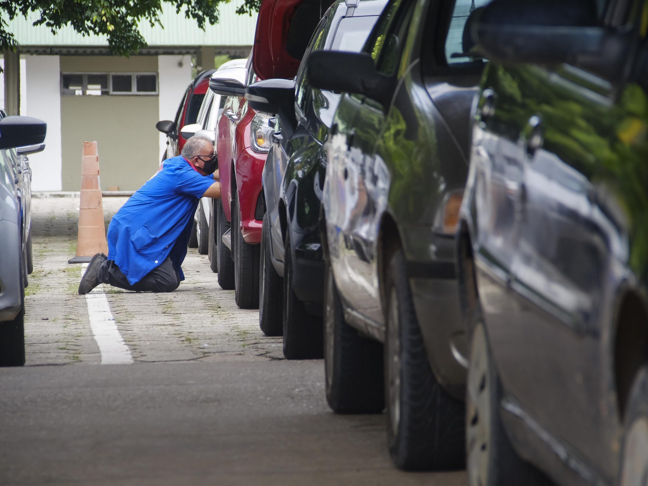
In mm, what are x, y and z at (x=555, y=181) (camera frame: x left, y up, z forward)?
(-471, 126, 4809)

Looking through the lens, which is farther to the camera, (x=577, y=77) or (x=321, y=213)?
(x=321, y=213)

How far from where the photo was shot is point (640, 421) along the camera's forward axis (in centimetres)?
380

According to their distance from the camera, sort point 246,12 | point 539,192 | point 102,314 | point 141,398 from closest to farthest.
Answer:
point 539,192, point 141,398, point 102,314, point 246,12

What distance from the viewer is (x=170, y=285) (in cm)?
2119

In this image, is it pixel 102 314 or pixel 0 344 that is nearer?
pixel 0 344

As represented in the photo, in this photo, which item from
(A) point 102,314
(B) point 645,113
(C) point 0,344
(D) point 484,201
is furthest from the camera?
(A) point 102,314

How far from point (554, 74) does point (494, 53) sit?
54 cm

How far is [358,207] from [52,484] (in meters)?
1.82

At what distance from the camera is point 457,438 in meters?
7.58

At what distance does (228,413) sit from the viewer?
32.4 ft

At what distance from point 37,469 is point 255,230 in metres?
9.05

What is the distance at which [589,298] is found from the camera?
4.22m

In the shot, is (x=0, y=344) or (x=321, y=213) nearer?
(x=321, y=213)

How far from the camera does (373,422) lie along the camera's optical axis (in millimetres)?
9594

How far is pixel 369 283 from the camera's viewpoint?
338 inches

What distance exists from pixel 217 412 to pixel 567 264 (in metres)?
5.54

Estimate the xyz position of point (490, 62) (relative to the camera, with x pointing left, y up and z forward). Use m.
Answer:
(-0.46, 0.50, 6.54)

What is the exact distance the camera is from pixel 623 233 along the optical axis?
396 centimetres

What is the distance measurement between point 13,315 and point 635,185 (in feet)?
26.4

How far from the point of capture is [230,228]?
1922 cm

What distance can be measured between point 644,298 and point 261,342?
11188mm

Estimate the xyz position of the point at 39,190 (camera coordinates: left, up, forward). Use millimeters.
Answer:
(7099, 1300, 59020)
